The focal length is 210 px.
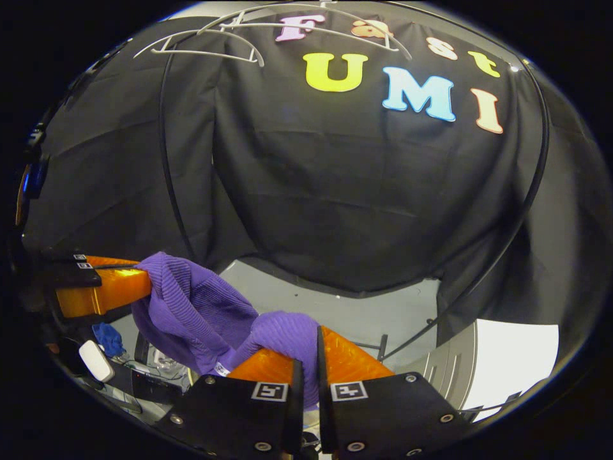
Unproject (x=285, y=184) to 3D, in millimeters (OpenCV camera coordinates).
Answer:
(-104, -256, 997)

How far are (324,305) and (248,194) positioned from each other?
0.846 metres

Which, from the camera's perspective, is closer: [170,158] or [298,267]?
[170,158]

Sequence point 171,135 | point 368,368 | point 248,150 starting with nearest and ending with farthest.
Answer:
point 368,368 → point 171,135 → point 248,150

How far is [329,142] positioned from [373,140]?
7.83 inches

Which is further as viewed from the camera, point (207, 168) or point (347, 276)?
point (347, 276)

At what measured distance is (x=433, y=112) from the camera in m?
0.638

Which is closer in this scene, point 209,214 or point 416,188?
point 416,188

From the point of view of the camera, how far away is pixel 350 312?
43.12 inches

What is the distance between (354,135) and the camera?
2.624 feet

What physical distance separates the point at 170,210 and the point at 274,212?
1.828ft

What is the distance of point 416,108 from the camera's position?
25.75 inches

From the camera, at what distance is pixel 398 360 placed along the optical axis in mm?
822

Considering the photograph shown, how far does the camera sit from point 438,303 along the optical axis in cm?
105.1

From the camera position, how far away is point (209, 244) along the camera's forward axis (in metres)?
1.206

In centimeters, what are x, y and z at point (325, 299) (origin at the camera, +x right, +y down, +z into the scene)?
(11.4, 47.8, 117.4)

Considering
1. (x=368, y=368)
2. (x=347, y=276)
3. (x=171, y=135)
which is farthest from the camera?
(x=347, y=276)

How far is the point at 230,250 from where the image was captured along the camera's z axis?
1.311 metres

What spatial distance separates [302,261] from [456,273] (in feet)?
3.245

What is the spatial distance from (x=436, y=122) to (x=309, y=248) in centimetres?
101.0

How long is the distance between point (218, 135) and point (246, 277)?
102.6 centimetres

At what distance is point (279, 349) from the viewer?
9.9cm

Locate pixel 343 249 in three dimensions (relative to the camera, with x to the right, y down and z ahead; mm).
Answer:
(209, 123, 1121)
